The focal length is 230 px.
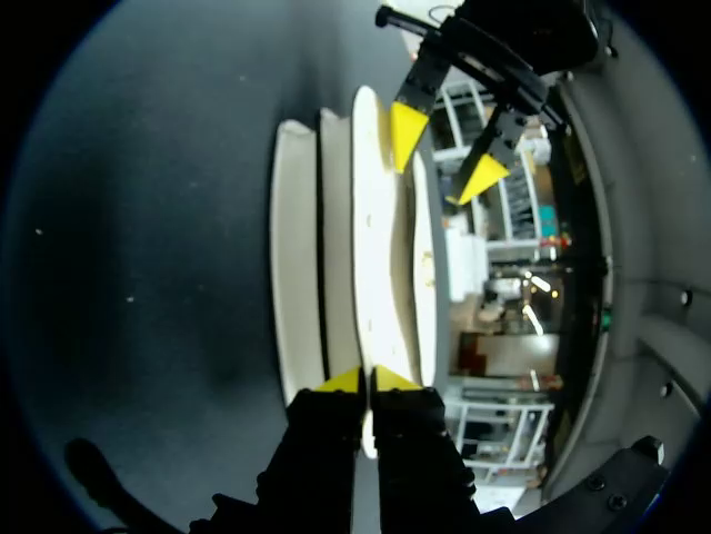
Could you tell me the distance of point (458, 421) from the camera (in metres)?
2.985

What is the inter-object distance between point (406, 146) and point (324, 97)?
0.107 m

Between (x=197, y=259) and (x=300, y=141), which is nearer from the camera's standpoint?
(x=197, y=259)

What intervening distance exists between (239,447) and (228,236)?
11.0cm

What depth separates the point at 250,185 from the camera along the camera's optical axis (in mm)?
107

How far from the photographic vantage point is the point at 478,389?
9.059 ft

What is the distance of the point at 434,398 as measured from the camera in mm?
73

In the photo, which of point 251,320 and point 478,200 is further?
point 478,200

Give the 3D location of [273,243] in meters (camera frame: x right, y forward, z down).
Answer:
(-0.050, 0.121, -0.018)

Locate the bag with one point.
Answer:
(334,255)

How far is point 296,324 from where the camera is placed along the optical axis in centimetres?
12.8

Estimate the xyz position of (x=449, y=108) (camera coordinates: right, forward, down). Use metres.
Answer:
(1.150, 2.500, -2.310)

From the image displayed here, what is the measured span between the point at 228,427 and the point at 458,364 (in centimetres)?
522.0

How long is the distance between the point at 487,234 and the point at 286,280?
2998 mm

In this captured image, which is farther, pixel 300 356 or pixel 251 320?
pixel 300 356

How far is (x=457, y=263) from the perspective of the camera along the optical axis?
5.427 feet

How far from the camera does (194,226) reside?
82 mm

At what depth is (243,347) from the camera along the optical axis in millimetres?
102
